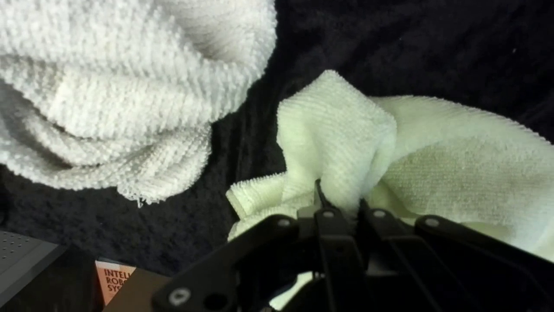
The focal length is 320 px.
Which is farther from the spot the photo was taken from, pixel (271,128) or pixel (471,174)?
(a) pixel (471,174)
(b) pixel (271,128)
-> b
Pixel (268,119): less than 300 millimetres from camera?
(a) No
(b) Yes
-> b
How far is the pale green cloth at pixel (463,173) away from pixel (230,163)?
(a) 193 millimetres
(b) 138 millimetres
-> b
